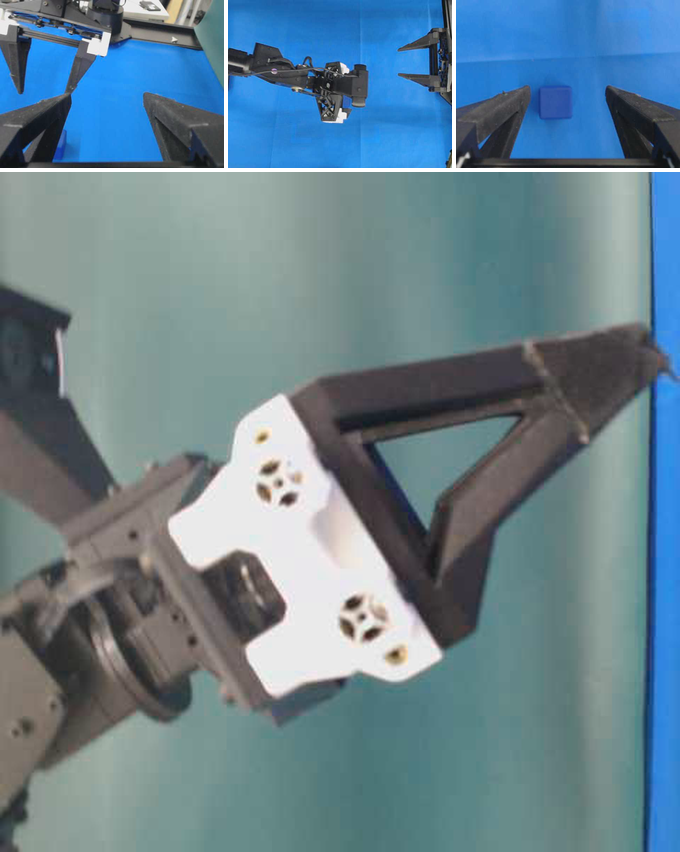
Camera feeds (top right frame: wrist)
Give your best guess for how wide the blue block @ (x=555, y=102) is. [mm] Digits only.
40
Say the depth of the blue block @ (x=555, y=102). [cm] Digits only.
27
